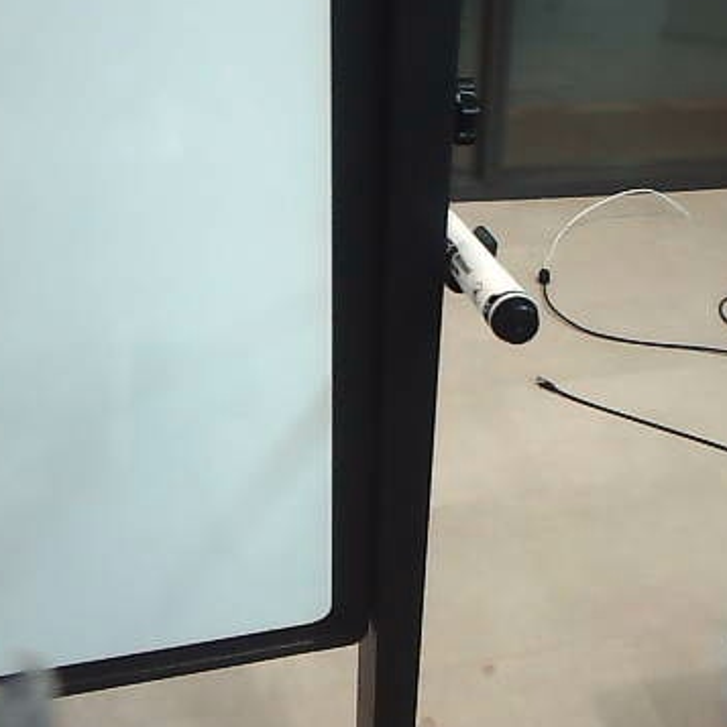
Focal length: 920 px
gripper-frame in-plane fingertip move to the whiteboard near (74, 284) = left: 0.12 m, then down: 0.06 m
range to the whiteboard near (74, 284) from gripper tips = 0.23 m
